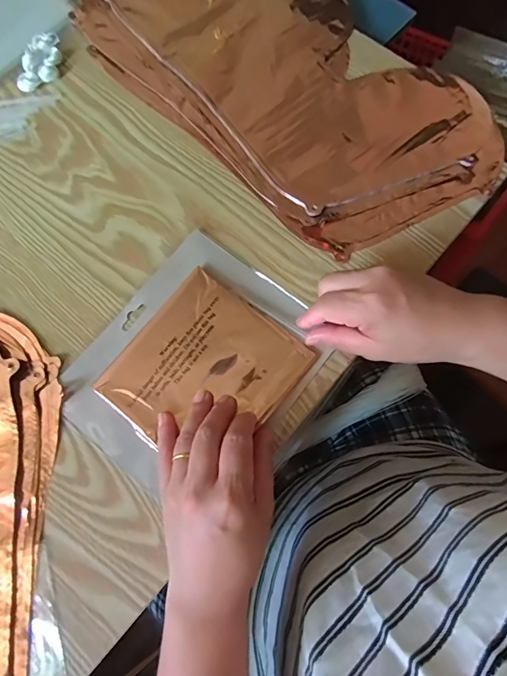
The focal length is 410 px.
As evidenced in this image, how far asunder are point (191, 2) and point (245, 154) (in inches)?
7.69

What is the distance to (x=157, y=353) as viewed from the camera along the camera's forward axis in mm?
339

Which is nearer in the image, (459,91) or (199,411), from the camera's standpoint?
(199,411)

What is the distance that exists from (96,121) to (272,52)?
0.193 m

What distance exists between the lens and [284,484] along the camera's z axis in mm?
527

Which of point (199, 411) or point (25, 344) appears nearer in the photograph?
point (199, 411)

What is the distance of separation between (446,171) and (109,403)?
367 millimetres

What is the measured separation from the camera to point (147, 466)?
1.058ft

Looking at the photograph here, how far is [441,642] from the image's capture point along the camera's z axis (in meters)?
0.214

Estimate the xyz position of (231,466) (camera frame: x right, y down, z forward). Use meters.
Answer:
(-0.014, 0.082, 0.264)

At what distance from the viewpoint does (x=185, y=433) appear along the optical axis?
11.78 inches

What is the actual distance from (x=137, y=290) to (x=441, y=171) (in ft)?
0.993

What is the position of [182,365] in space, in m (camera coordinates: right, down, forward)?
(-0.058, 0.023, 0.337)

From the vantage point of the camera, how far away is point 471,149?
1.298 feet

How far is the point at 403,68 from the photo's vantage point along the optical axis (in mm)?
422

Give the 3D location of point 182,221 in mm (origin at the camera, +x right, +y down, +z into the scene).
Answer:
(-66, -108, 382)

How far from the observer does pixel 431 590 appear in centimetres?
24.6

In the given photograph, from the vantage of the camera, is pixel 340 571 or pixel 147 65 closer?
pixel 340 571

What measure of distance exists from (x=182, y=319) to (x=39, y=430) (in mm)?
145

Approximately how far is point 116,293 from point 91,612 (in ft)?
0.810

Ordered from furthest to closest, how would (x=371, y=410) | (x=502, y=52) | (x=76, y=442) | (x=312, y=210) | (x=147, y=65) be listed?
(x=502, y=52) → (x=371, y=410) → (x=147, y=65) → (x=312, y=210) → (x=76, y=442)

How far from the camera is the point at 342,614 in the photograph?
27.3cm

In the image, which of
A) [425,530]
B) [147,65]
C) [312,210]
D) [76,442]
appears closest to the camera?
[425,530]
